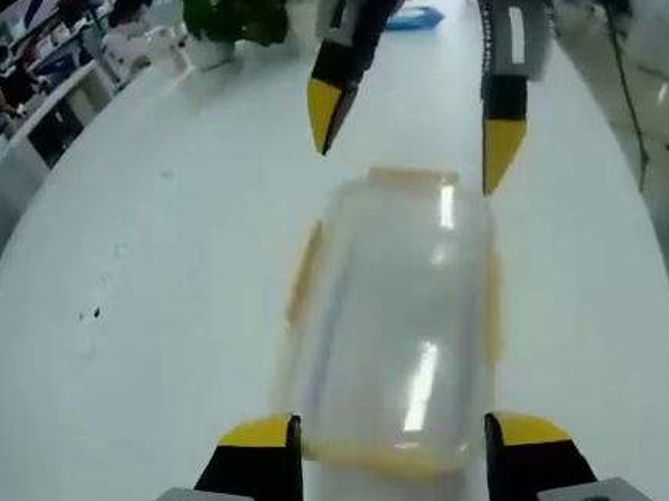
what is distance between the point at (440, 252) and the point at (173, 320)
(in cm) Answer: It comes to 24.5 centimetres.
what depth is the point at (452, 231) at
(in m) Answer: 0.267 metres, roughly.
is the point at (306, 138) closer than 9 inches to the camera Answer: No
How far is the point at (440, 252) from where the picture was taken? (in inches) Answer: Looks like 10.2 inches.
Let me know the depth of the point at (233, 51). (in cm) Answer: Roughly 63.2 centimetres.
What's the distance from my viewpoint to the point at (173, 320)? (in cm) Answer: The point at (173, 320) sits about 27.5 centimetres away.
